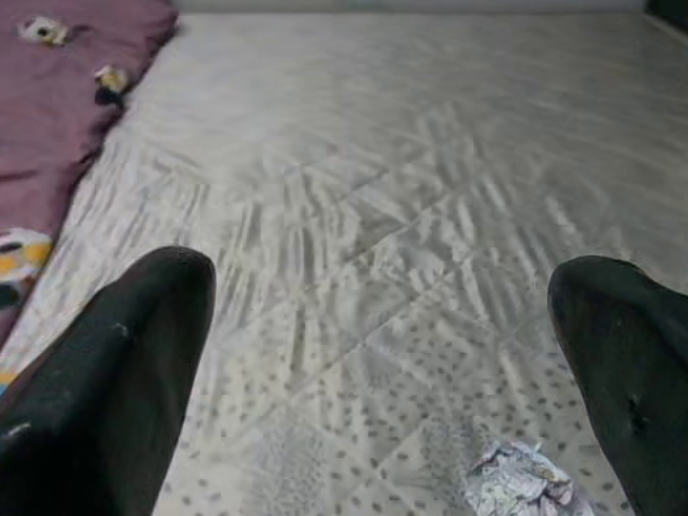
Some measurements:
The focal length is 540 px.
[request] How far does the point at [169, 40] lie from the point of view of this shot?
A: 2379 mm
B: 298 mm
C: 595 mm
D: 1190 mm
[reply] D
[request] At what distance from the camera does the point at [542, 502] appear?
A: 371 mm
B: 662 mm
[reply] A
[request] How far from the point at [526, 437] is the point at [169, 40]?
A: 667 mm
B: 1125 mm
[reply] B
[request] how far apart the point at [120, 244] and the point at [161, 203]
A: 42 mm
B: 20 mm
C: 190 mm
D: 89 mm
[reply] D
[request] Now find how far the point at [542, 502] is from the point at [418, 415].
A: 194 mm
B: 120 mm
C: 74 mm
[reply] B
